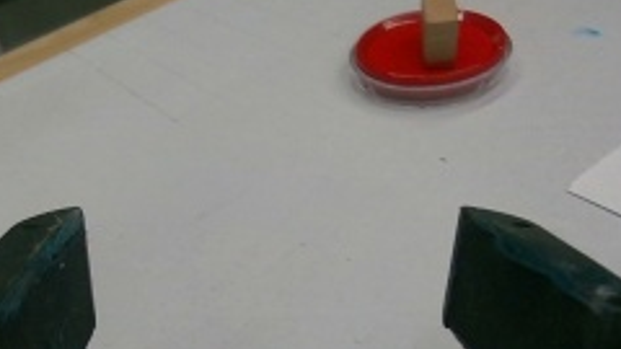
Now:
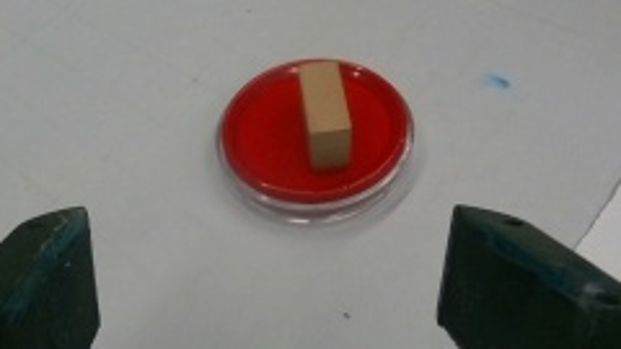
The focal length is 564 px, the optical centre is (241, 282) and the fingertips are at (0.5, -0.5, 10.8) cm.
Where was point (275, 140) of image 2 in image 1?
[397, 52]
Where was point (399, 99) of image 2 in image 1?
[503, 33]
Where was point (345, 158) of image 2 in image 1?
[452, 56]
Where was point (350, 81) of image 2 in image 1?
[463, 21]
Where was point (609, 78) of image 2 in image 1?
out of view
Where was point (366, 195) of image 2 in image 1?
[467, 83]
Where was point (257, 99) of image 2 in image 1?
[388, 29]
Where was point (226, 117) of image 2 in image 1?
[361, 40]
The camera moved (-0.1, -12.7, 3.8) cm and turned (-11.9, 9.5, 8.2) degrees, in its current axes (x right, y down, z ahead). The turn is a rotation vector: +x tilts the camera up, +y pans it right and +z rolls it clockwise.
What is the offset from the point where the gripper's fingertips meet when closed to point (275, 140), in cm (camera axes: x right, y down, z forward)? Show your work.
In image 1: (397, 52)
Lens distortion: small
With the camera's turn undone = (397, 52) rotated by (11.9, -9.5, -8.2) degrees = (266, -106)
Disparity in y = -106 - 140 = -246 px
Pixels from centre = -106 - 282 = -388 px
Depth = (focal length * move down - pixels from centre * move ahead) / disparity = (564 * (-12.7) - (-388) * 3.8) / (-246) = (-7162.8 - (-1474.4)) / (-246) = -5688.4 / (-246) = 23.1 cm
Right of the camera = (x - centre x) * depth / focal length = (275 - 241) * 23.1 / 564 = 1.4 cm
Down from the camera = (y - centre y) * depth / focal length = (140 - 282) * 23.1 / 564 = -5.8 cm
From the fingertips = (right, down, depth) - fingertips = (1.4, -5.8, 23.1) - (0.5, -0.5, 10.8) = (0.9, -5.3, 12.3) cm
Between the fingers? no
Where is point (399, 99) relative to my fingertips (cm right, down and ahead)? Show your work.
In image 1: (503, 33)
Lens distortion: small
With the camera's turn undone = (503, 33) rotated by (11.9, -9.5, -8.2) degrees = (374, -135)
Disparity in y = -135 - 99 = -234 px
Pixels from centre = -135 - 282 = -417 px
Depth = (focal length * move down - pixels from centre * move ahead) / disparity = (564 * (-12.7) - (-417) * 3.8) / (-234) = (-7162.8 - (-1584.6)) / (-234) = -5578.2 / (-234) = 23.8 cm
Right of the camera = (x - centre x) * depth / focal length = (399 - 241) * 23.8 / 564 = 6.7 cm
Down from the camera = (y - centre y) * depth / focal length = (99 - 282) * 23.8 / 564 = -7.7 cm
From the fingertips = (right, down, depth) - fingertips = (6.7, -7.7, 23.8) - (0.5, -0.5, 10.8) = (6.2, -7.2, 13.0) cm
Between the fingers? no
